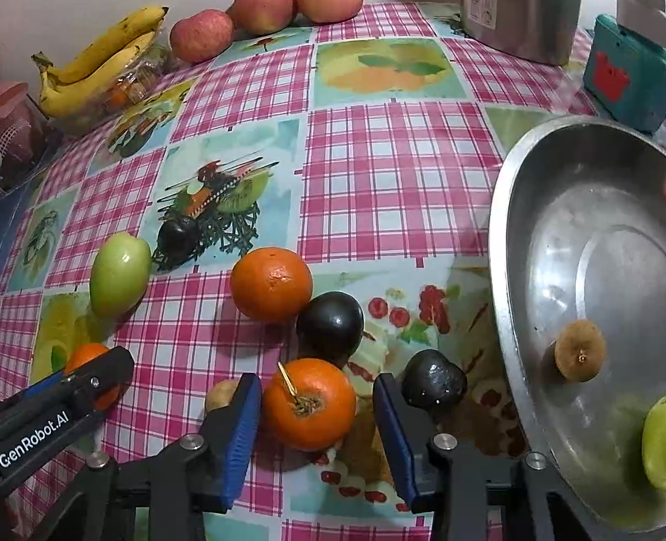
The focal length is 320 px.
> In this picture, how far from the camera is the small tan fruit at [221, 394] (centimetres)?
12 cm
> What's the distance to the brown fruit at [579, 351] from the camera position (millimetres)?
100 mm
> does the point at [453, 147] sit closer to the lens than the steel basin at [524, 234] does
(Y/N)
N
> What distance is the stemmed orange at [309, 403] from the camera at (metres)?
0.10 m
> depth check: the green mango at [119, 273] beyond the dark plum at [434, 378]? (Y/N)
Y
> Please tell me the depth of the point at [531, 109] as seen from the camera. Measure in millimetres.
184 mm
